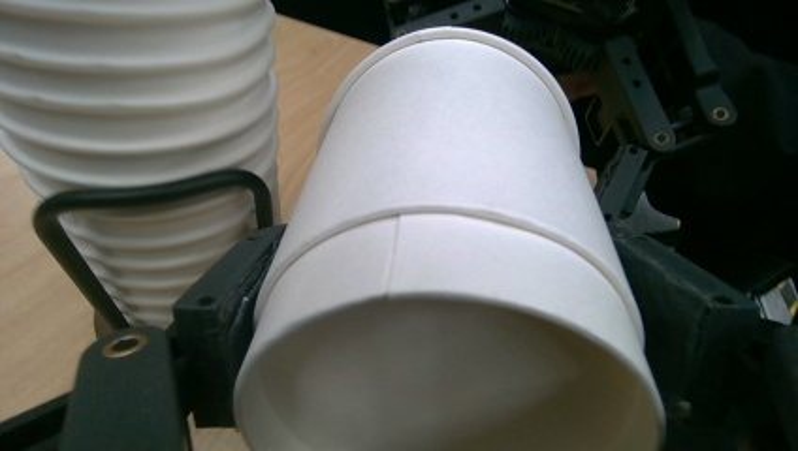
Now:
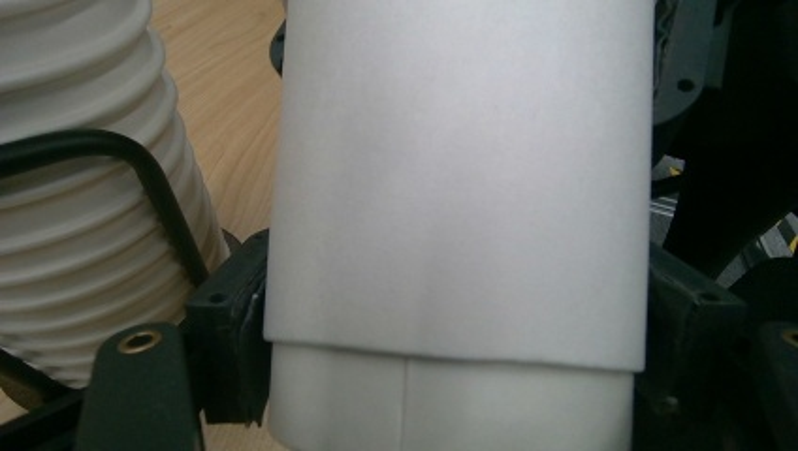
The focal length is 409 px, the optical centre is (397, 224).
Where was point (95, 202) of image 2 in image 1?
[217, 217]
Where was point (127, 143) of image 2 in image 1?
[250, 180]
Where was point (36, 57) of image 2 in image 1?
[214, 124]
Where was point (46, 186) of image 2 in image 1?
[194, 205]
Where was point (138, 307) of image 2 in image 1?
hidden
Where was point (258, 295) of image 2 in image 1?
on the gripper
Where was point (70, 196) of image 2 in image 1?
[204, 213]
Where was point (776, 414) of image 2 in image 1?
on the gripper
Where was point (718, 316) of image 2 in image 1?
on the gripper
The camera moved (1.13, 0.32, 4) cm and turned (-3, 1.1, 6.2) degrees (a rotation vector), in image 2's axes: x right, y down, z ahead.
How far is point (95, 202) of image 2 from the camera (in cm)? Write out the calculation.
In image 1: (217, 217)
Lens distortion: small
With the camera's turn undone = (217, 217) rotated by (3, -1.1, -6.2) degrees = (207, 216)
Shift in x = 207 - 95 = 112 px
Pixels from centre = 207 - 397 = -190 px
Depth = (focal length · move right - pixels from centre · move ahead) / shift = (409 · 1.13 - (-190) · 4) / 112 = (462.17 - (-760)) / 112 = 1222.17 / 112 = 10.9 cm
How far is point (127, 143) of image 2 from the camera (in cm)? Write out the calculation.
In image 1: (250, 180)
Lens distortion: small
With the camera's turn undone = (250, 180) rotated by (3, -1.1, -6.2) degrees = (235, 175)
Shift in x = 235 - 127 = 108 px
Pixels from centre = 235 - 397 = -162 px
Depth = (focal length · move right - pixels from centre · move ahead) / shift = (409 · 1.13 - (-162) · 4) / 108 = (462.17 - (-648)) / 108 = 1110.17 / 108 = 10.3 cm
